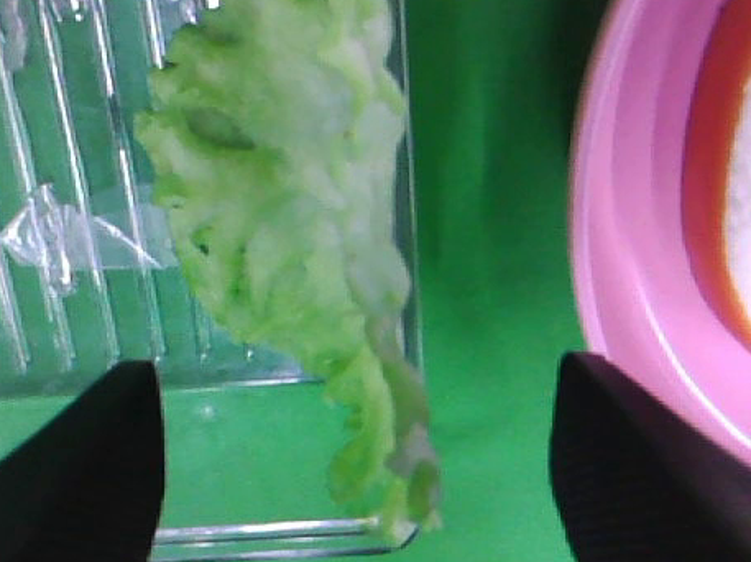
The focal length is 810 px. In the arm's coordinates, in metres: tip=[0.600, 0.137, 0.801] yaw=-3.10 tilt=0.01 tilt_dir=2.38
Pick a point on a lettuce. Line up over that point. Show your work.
Lettuce: at (270, 132)
Spot straight below the gripper: (346, 245)
Offset right in the picture ≈ -0.016 m
Offset up in the picture ≈ 0.024 m
Picture right, in the arm's axes = (cos(yaw), sin(yaw)) = (cos(-3.10), sin(-3.10)) = (-0.999, -0.042)
Picture up, in the arm's axes = (-sin(yaw), cos(yaw)) = (0.042, -0.999)
Move = offset right × picture right + offset up × picture up = -0.016 × (-0.999, -0.042) + 0.024 × (0.042, -0.999) = (0.017, -0.023) m
Target = tip + move = (0.600, 0.137) + (0.017, -0.023) = (0.617, 0.114) m
Distance to move = √(0.017² + (-0.023)²) = 0.029 m
Lined up before moving (within 0.02 m)? 0.029 ≥ 0.02, so no
